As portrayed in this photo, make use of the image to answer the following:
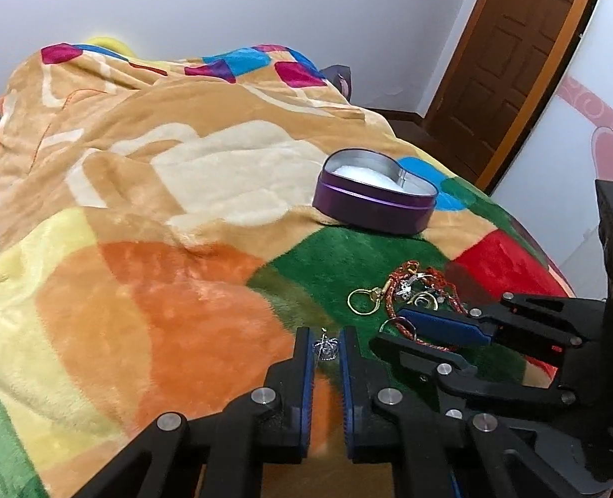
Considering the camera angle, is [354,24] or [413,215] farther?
[354,24]

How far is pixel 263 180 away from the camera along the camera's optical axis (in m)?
0.266

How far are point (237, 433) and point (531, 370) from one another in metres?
0.207

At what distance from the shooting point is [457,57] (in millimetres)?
1599

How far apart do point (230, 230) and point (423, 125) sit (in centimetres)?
225.5

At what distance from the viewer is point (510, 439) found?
5.3 cm

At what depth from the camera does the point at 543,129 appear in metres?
0.839

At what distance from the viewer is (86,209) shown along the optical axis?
0.151m

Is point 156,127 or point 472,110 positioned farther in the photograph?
point 472,110

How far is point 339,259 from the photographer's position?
208 millimetres

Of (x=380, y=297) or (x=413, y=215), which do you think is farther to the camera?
(x=413, y=215)

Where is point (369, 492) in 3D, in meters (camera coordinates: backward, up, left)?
(-0.095, -0.099, -0.024)

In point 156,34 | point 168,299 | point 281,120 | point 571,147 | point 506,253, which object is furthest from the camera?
point 156,34

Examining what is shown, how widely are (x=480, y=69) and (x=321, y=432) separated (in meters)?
2.134

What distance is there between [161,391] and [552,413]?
0.155 m

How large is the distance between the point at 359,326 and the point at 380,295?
28 millimetres

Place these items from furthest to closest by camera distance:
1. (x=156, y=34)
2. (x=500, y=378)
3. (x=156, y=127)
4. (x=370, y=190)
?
1. (x=156, y=34)
2. (x=156, y=127)
3. (x=370, y=190)
4. (x=500, y=378)

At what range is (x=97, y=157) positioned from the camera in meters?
0.224

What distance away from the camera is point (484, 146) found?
1633mm

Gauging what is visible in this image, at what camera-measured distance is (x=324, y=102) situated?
2.032 feet

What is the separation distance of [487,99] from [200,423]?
6.865 ft

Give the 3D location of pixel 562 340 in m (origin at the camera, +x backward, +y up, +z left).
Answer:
(-0.108, -0.044, -0.126)

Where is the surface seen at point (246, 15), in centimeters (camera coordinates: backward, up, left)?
(-108.0, 105.9, 29.0)
